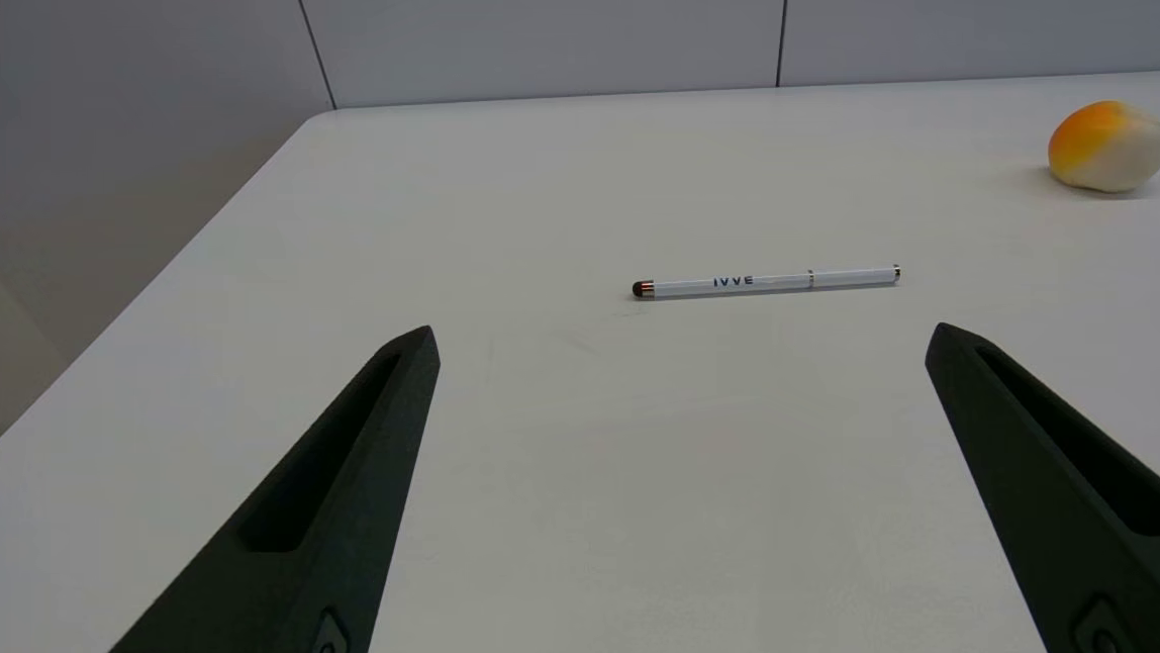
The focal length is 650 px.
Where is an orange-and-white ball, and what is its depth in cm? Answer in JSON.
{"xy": [1110, 143], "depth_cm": 39.5}
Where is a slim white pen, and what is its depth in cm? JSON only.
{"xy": [872, 276], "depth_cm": 34.4}
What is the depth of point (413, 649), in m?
0.204
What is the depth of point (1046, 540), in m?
0.085
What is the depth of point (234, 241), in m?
0.413
